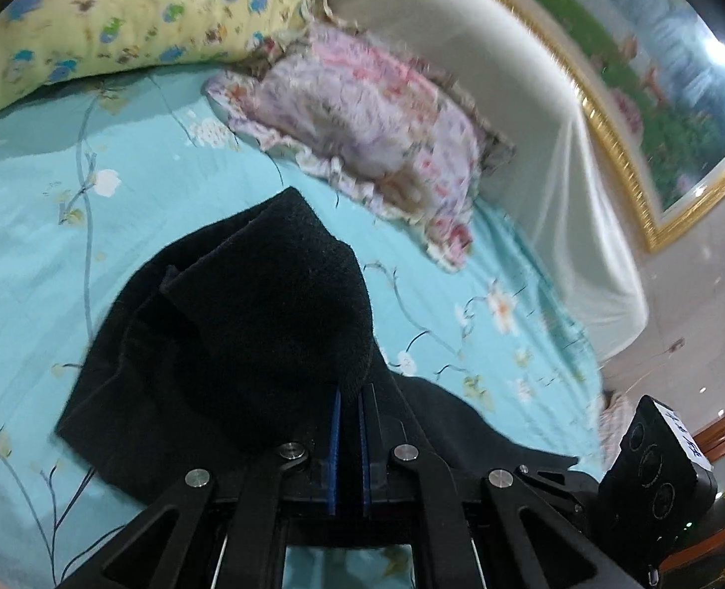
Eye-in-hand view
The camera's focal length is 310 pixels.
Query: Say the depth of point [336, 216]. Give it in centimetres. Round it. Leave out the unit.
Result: 35
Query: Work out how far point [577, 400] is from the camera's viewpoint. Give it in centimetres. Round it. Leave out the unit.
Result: 60
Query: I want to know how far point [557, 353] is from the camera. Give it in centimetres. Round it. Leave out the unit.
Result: 65
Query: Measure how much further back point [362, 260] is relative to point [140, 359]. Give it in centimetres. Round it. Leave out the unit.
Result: 22
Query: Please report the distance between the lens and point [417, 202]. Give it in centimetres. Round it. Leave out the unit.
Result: 43
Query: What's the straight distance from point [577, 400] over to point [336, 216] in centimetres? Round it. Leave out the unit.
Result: 71
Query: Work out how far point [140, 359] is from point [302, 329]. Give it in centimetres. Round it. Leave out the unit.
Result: 9
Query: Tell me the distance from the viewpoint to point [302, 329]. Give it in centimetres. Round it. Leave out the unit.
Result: 12
